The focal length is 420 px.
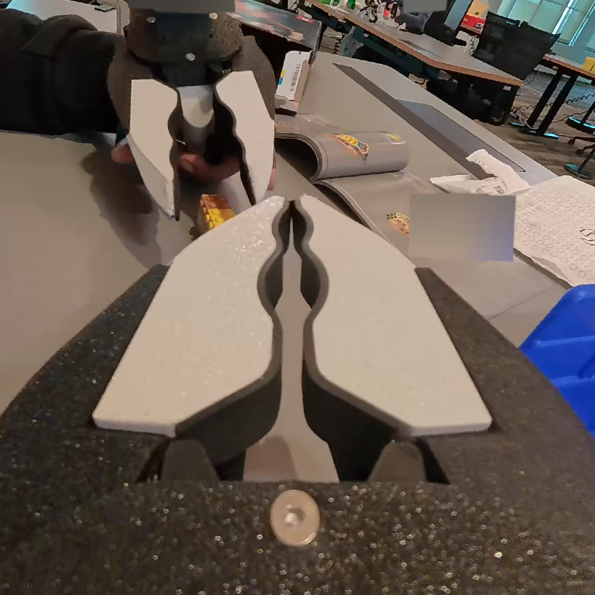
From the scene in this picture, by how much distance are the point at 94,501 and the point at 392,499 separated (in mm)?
38

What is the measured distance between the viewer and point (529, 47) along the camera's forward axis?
2.635m

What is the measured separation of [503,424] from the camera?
2.71 inches

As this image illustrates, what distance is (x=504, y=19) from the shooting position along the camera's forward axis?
3.981 meters

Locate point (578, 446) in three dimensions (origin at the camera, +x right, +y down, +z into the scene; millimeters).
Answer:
(41, 21, 67)

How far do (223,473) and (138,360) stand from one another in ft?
0.397

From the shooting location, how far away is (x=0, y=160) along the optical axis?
11.20 inches

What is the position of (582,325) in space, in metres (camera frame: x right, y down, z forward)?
(0.114, 0.008, 0.173)

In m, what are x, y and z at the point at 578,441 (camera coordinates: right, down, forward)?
(0.042, 0.020, 0.067)

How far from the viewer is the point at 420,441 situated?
67 millimetres

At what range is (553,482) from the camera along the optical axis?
0.206 ft

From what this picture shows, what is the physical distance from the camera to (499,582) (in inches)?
2.00

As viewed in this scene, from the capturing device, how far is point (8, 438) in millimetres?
65

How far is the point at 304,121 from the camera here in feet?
1.608
